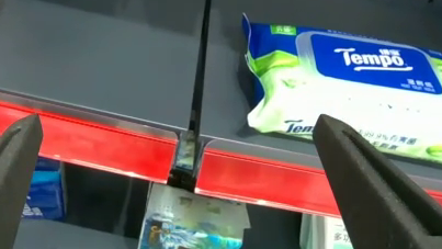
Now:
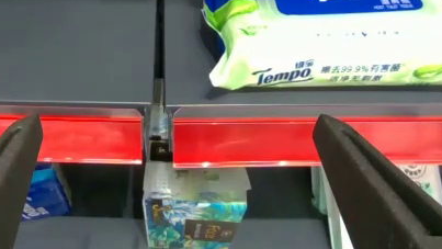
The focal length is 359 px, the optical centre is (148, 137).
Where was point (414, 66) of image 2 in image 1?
[427, 143]
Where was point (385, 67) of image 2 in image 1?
[403, 139]
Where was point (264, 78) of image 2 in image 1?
[294, 127]
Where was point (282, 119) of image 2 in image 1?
[303, 167]
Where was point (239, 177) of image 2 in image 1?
[240, 214]
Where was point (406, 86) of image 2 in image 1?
[417, 159]
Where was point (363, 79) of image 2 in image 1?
[381, 146]
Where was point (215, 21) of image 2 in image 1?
[255, 67]
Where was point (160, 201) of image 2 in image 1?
[160, 223]
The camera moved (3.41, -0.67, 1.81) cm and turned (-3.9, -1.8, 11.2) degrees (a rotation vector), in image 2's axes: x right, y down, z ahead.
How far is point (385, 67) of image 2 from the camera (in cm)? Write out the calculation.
Same point in image 1: (403, 139)
Lens distortion: small
Without the rotation = (403, 139) rotated by (3.9, 1.8, -11.2) degrees = (415, 62)
Disparity in x = 415 - 385 = 30 px
Pixels from centre = 415 - 148 = 267 px
Depth = (focal length · move right - pixels from centre · move ahead) / disparity = (359 · 3.41 - 267 · 1.81) / 30 = (1224.19 - 483.27) / 30 = 740.92 / 30 = 24.7 cm
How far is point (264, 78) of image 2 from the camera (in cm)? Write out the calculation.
Same point in image 1: (294, 127)
Lens distortion: small
Without the rotation = (294, 127) rotated by (3.9, 1.8, -11.2) degrees = (301, 72)
Disparity in x = 301 - 264 = 37 px
Pixels from centre = 301 - 148 = 153 px
Depth = (focal length · move right - pixels from centre · move ahead) / disparity = (359 · 3.41 - 153 · 1.81) / 37 = (1224.19 - 276.93) / 37 = 947.26 / 37 = 25.6 cm
